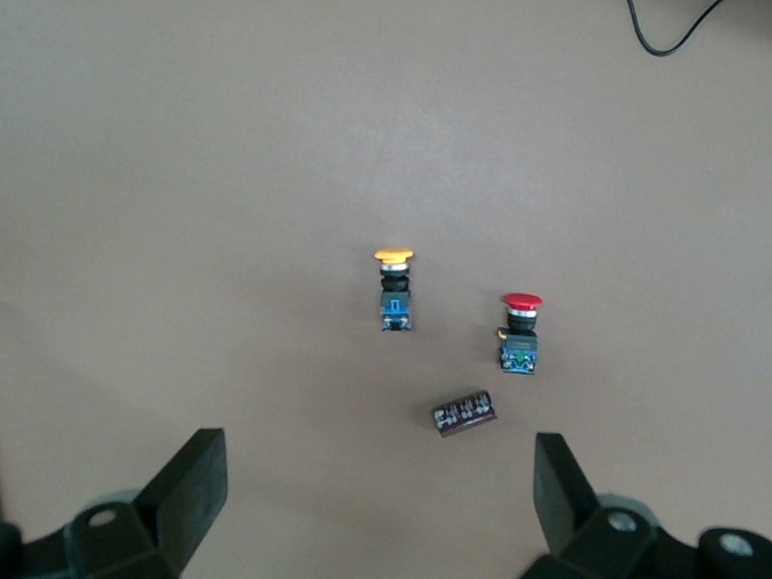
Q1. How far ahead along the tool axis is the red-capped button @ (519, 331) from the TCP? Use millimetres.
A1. 367 mm

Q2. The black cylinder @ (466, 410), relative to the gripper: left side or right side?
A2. right

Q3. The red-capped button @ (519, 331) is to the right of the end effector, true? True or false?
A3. true

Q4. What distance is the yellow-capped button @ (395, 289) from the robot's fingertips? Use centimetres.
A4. 36.3 cm

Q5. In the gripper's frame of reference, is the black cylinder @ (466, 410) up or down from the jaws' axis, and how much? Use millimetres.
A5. down 142 mm

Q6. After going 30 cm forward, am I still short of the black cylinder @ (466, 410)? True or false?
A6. true

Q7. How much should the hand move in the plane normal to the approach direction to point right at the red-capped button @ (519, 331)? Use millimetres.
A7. right 115 mm / down 62 mm

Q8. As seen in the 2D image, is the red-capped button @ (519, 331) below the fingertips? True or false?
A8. false

